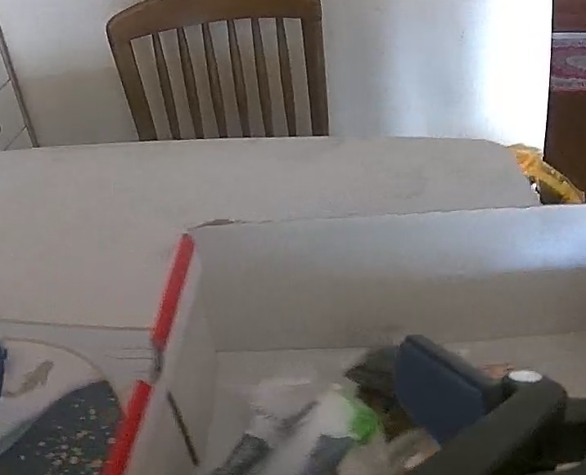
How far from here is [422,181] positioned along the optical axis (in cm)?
58.2

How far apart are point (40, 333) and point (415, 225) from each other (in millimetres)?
309

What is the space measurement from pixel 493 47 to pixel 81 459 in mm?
1221

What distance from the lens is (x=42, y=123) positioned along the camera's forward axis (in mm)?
1456

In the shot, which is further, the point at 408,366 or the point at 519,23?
the point at 519,23

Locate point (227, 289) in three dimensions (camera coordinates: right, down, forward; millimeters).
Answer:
(-42, 34, 395)

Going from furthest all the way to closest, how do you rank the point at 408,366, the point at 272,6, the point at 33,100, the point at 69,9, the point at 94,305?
the point at 33,100
the point at 69,9
the point at 272,6
the point at 94,305
the point at 408,366

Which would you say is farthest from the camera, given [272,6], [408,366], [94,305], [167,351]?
[272,6]

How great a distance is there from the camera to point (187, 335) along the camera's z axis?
35.4cm

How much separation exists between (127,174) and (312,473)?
464 millimetres

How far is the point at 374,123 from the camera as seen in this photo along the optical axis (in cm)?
140.9

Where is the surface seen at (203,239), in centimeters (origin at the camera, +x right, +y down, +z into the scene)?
(-5.5, 0.1, 37.4)

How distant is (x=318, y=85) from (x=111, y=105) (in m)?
0.53

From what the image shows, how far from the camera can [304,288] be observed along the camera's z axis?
39.3 centimetres

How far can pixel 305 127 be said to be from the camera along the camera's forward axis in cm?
133.4

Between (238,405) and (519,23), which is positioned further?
(519,23)

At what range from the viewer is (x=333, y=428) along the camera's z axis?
29.6 cm

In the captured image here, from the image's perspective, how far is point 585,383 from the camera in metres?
0.37

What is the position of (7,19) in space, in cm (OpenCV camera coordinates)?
(-67.5, -52.5, 128.1)

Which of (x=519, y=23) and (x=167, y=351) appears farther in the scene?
(x=519, y=23)

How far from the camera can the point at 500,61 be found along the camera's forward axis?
1.29m

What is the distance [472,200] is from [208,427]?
1.043ft

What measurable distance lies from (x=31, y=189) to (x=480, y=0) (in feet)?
3.31
